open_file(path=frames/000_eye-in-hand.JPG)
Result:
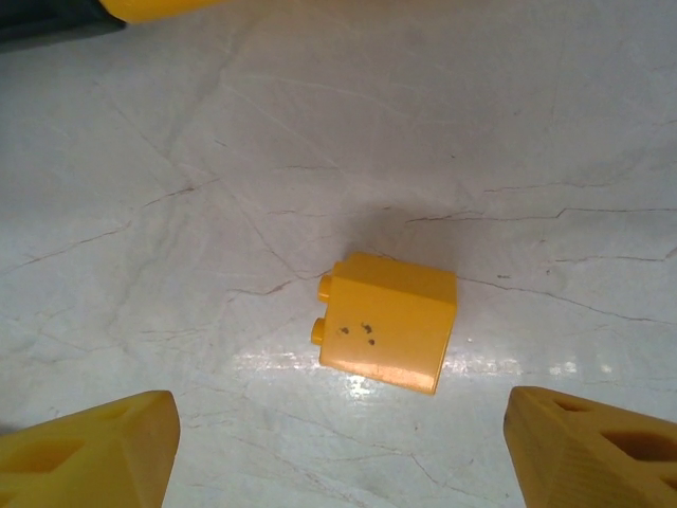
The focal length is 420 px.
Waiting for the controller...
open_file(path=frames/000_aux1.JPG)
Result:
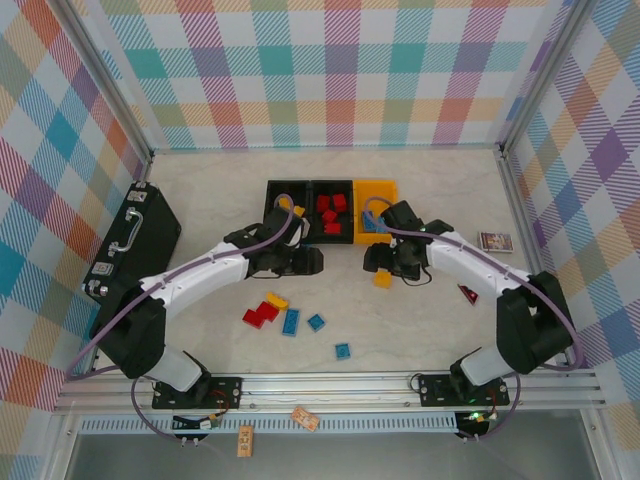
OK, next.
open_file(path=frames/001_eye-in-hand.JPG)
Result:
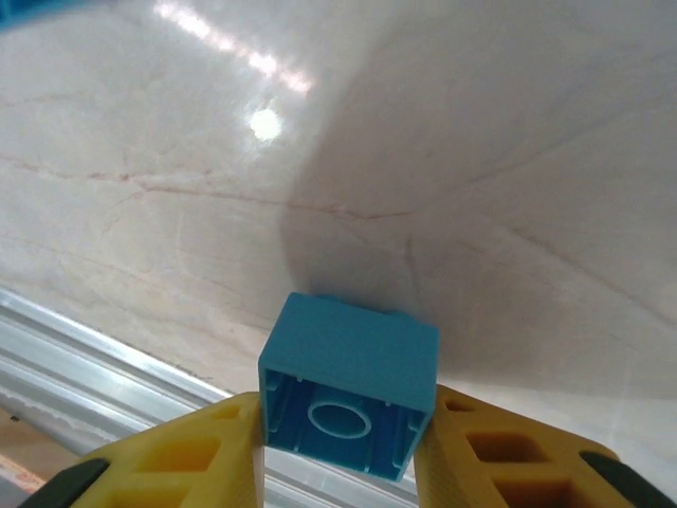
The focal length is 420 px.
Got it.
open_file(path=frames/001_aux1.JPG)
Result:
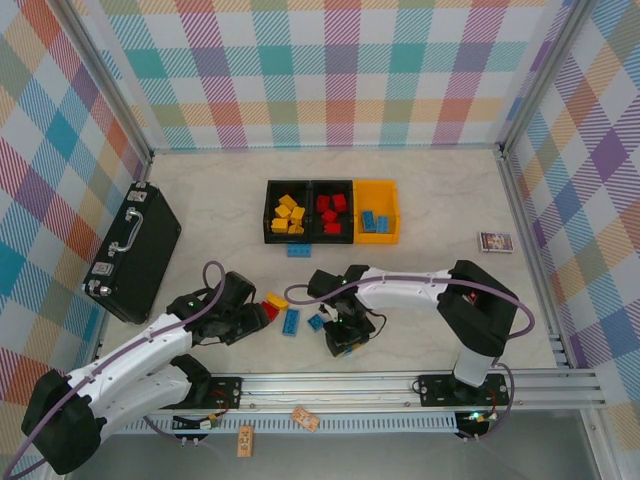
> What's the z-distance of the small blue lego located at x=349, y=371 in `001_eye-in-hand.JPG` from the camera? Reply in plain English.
It's about 76 mm away.
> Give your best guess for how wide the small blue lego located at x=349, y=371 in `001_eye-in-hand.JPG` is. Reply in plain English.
My estimate is 32 mm.
